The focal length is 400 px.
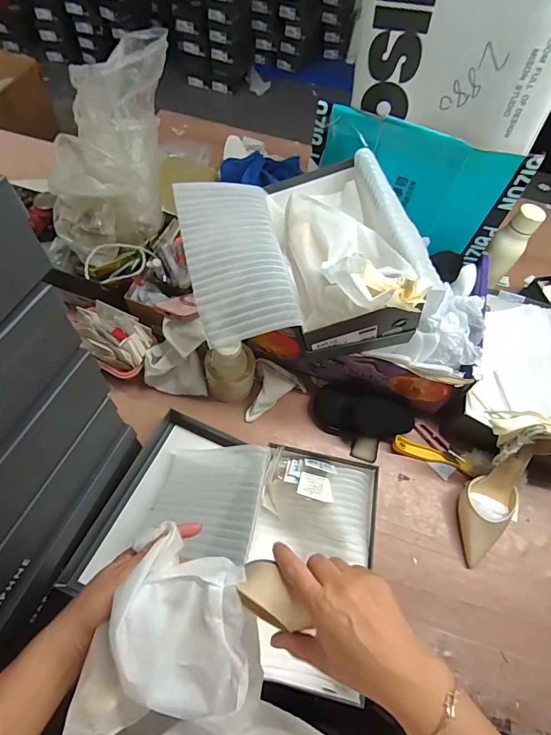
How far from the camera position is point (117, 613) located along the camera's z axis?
13.50 inches

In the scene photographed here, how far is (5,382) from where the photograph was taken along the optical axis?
36.5cm

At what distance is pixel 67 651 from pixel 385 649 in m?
0.28

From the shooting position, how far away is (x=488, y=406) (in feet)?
2.43

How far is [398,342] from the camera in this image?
0.65 meters

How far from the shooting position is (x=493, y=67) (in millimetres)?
530

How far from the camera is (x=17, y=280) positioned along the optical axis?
34.9 cm

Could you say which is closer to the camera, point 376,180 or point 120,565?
point 120,565

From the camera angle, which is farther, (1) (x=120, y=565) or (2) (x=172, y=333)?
(2) (x=172, y=333)

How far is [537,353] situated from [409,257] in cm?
39.6

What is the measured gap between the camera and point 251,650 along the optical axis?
1.339 feet

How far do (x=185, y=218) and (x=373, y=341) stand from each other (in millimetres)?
351

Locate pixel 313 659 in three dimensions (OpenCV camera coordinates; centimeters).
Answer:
(3.2, 25.0, 34.1)

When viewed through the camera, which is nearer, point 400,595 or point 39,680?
point 39,680

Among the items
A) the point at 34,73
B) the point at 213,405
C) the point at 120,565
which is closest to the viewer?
the point at 120,565

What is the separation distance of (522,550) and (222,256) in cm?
67.6

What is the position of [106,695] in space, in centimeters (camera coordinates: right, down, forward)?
(-14.0, 27.2, 32.9)

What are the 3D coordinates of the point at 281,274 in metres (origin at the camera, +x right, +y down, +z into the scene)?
(0.010, -0.139, 0.592)

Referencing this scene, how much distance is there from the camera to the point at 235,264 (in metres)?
0.60

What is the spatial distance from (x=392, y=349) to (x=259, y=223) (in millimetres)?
311

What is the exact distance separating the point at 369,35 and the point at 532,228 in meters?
0.43

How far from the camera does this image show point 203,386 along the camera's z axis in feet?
2.42

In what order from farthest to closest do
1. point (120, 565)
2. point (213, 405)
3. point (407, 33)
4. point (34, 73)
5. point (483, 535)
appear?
point (34, 73) > point (213, 405) > point (483, 535) > point (407, 33) > point (120, 565)
